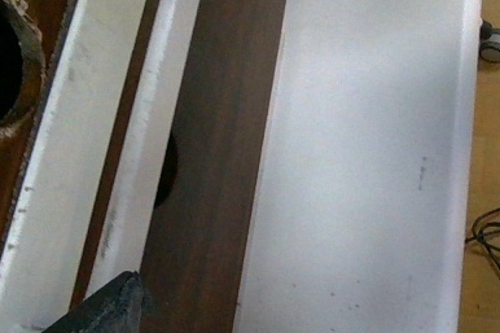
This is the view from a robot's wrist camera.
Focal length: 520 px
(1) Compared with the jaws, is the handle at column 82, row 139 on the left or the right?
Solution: Left.
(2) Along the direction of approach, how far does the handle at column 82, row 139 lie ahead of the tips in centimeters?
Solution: 7.9 cm.
